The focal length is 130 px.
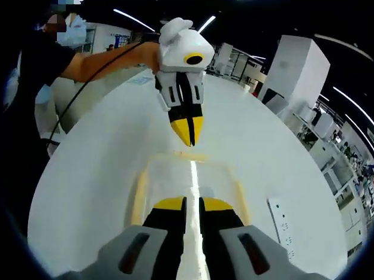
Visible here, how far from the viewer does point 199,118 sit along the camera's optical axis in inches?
8.14

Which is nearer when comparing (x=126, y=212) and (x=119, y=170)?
(x=126, y=212)

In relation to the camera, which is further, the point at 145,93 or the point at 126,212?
the point at 145,93

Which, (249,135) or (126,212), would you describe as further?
(249,135)

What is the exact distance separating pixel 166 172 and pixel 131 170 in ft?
0.250

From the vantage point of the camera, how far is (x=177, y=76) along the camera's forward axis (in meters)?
0.196

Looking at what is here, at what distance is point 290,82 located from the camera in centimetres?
181.5

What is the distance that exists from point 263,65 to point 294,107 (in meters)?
1.590

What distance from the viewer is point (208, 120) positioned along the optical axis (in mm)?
472

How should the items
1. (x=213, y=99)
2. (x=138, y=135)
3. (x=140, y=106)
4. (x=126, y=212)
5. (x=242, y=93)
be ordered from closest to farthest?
(x=126, y=212)
(x=138, y=135)
(x=140, y=106)
(x=213, y=99)
(x=242, y=93)

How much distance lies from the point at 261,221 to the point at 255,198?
59 mm

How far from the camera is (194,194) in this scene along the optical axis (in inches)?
9.08

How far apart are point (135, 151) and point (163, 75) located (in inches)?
7.16

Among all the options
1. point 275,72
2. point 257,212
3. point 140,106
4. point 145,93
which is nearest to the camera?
point 257,212

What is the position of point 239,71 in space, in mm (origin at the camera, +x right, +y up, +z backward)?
(2643, 3502, -5331)

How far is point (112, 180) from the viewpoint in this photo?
0.678ft

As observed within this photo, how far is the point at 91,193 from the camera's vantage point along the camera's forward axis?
17.0cm

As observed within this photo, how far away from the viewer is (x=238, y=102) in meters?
0.791

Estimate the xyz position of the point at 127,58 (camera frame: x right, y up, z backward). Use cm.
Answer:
(-12.0, 16.1, -19.3)

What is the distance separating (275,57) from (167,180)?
380.4cm

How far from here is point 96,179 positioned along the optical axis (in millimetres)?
196

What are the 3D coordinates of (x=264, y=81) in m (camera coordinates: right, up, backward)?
(2.106, 1.629, -2.695)

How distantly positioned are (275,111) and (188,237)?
1.560 meters
